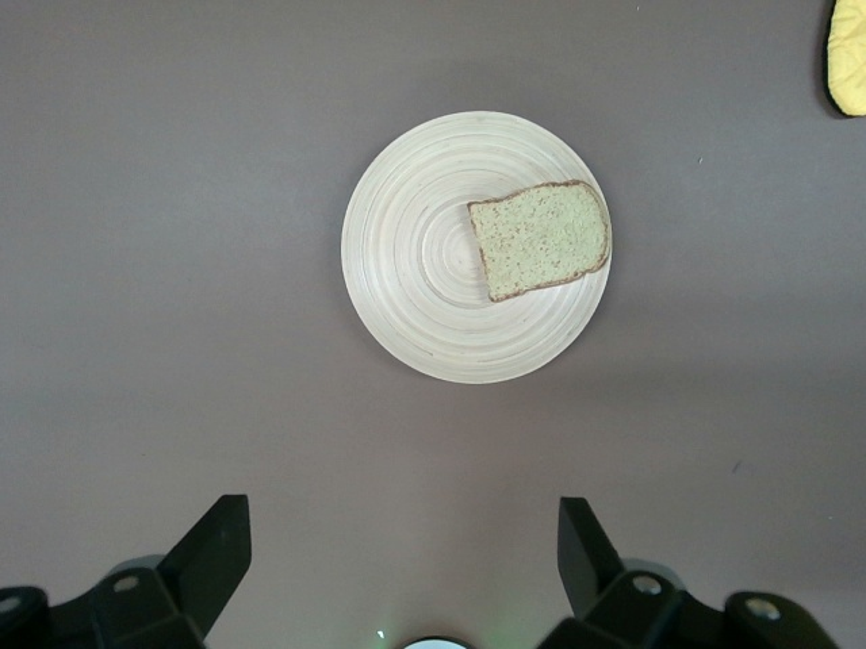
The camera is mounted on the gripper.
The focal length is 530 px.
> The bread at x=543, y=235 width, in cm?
14.1 cm, roughly.
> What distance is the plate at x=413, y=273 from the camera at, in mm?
621 mm, roughly.
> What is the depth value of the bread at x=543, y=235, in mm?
It's about 575 mm away.
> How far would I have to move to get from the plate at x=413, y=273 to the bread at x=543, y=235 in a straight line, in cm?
Straight line: 15.6 cm.
